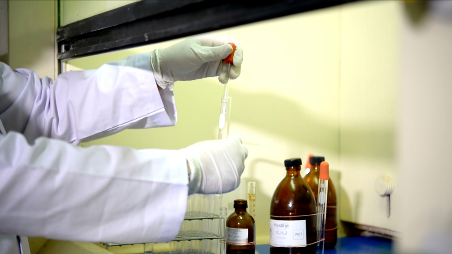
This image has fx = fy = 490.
Q1. Order the white bottle label at pixel <287, 233> and the brown glass bottle at pixel <330, 201> by distance to the camera: which is closest?
A: the brown glass bottle
B: the white bottle label
A1. B

Q2. In the real world, how long is the glass pipette at pixel <225, 100>?
A: 6.4 cm
B: 10.3 cm
C: 16.5 cm
A2. C

Q3. Need to know how long the brown glass bottle at pixel <330, 201> is before moving on.
A: 17.7 cm
B: 8.7 cm
A3. A

